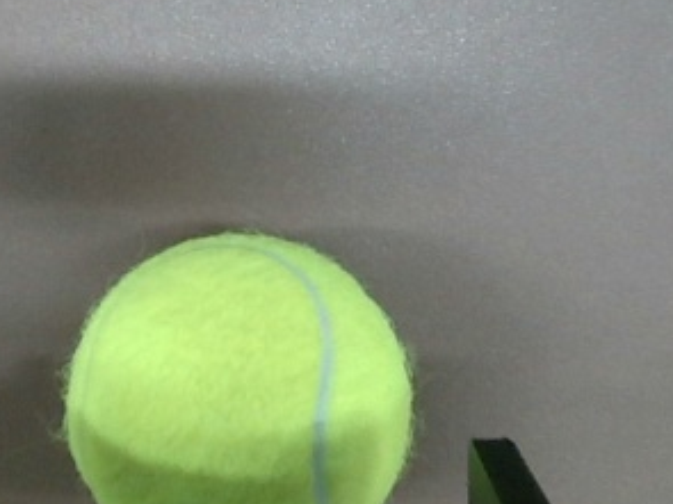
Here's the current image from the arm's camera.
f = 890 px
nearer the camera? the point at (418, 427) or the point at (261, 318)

the point at (261, 318)

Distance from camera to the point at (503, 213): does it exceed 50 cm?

no

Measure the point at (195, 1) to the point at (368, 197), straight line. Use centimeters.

6.1 cm

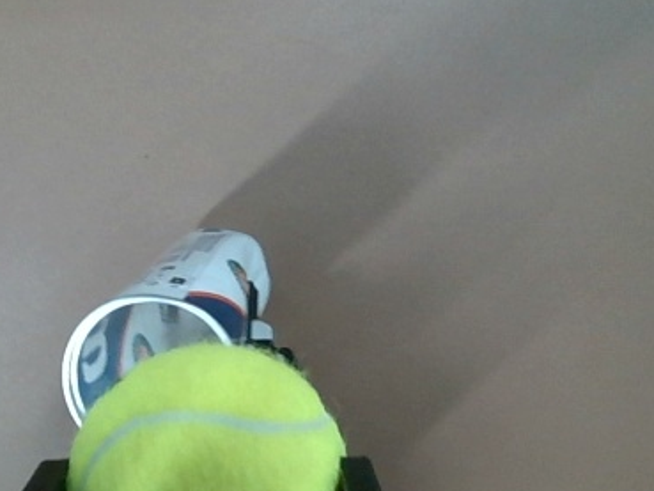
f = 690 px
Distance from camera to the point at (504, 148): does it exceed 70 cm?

no

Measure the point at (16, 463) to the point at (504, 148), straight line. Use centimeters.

42.9 cm

